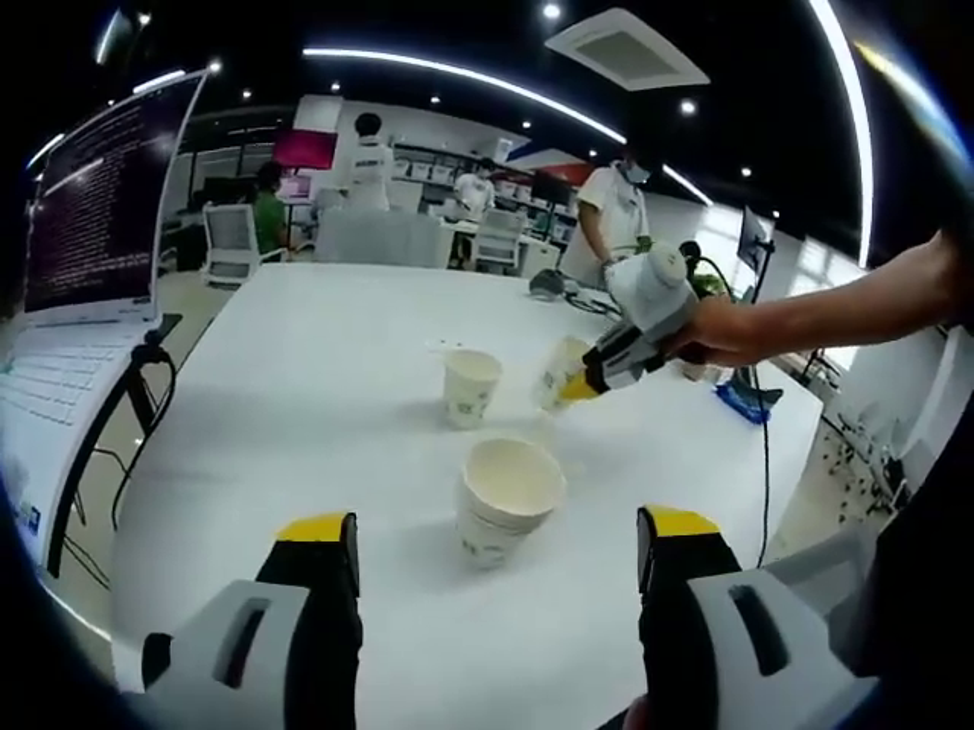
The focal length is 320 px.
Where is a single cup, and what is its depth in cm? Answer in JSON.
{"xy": [471, 385], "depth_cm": 38.2}
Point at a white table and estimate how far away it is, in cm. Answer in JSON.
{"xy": [274, 411], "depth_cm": 34.9}
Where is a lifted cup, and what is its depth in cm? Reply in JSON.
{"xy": [562, 373], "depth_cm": 37.3}
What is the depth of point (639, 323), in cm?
27.7
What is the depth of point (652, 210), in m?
5.281
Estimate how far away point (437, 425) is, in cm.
41.6
